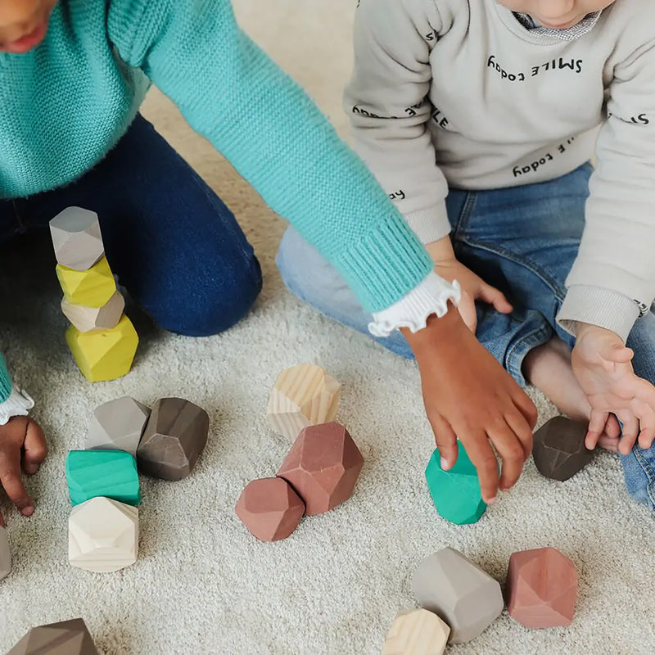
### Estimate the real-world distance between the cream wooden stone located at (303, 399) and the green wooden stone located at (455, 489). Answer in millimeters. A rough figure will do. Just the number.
124

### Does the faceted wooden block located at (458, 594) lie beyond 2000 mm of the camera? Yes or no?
No.

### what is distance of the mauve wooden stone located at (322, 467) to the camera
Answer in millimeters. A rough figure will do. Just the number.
845

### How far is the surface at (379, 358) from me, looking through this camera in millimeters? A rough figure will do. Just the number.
974

